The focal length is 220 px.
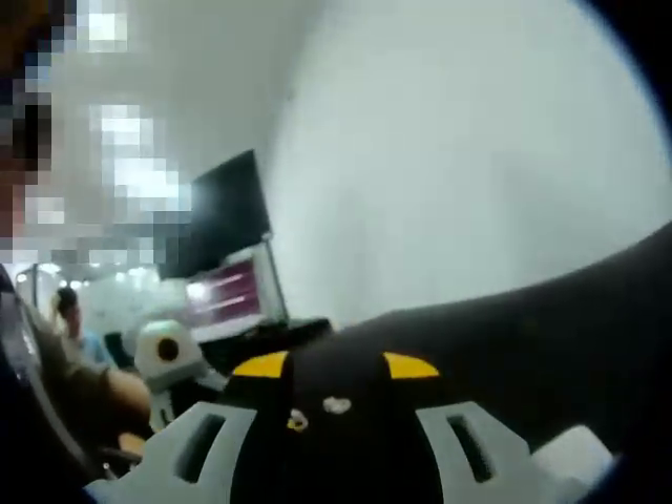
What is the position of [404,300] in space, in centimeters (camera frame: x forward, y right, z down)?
(76.5, 24.7, 17.1)

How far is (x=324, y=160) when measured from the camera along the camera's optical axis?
1.03 metres

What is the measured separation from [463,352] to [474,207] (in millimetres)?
385

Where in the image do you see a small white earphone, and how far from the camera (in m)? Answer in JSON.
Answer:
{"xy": [336, 403], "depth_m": 0.211}

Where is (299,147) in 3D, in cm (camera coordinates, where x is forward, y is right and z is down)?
(121.3, -21.8, -63.1)

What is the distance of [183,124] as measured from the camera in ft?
3.90

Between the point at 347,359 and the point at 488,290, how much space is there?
396 mm

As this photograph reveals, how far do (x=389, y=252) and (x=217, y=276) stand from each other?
26.57 inches

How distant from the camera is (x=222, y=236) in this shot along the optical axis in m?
0.76

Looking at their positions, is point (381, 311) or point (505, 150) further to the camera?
point (381, 311)

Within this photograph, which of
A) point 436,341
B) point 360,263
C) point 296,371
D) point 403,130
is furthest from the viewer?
point 360,263

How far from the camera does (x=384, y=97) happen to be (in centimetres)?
63.7

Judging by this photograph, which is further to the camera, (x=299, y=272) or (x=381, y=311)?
(x=299, y=272)

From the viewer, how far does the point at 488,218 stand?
17.55 inches

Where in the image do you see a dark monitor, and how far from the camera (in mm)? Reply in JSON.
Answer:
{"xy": [226, 214], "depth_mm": 751}

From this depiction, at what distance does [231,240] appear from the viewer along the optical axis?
2.449 feet

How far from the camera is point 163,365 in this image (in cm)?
14.4

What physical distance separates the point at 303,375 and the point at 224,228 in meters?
0.61

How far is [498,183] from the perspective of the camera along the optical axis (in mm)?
398
